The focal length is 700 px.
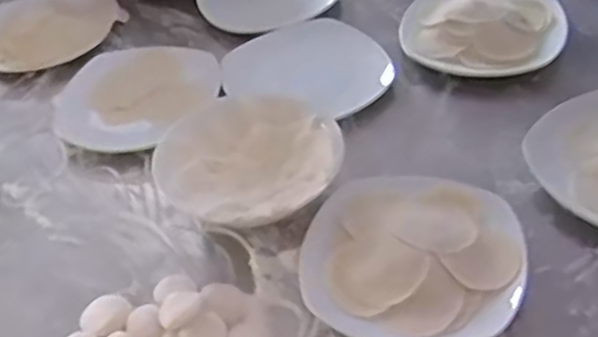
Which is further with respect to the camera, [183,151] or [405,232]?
[183,151]

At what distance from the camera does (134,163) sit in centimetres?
75.1

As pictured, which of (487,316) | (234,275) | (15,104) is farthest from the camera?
(15,104)

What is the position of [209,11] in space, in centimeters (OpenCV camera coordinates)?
(-11.7, -20.5, 91.7)

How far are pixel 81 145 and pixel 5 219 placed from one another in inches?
4.48

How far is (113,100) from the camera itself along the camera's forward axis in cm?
80.2

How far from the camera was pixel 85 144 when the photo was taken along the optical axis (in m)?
0.767

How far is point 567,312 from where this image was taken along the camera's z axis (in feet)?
1.852

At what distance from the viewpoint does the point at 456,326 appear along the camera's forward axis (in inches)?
21.40

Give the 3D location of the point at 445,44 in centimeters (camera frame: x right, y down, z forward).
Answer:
(16.7, -14.1, 80.2)

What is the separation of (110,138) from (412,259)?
0.370 meters

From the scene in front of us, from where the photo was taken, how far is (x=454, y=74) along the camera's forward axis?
79.5 centimetres

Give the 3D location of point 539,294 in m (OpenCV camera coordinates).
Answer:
(0.196, 0.103, 0.575)

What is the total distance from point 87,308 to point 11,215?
17.3cm

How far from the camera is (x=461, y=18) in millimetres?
810

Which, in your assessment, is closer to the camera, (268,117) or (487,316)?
(487,316)

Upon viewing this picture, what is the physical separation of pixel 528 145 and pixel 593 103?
0.104 metres

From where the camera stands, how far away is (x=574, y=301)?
0.572m

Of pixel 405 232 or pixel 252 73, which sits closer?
pixel 405 232

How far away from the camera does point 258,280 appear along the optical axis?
615 millimetres

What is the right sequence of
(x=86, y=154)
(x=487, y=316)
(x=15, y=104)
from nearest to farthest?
(x=487, y=316), (x=86, y=154), (x=15, y=104)

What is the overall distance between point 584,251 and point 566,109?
6.28 inches

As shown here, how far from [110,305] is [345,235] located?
8.34 inches
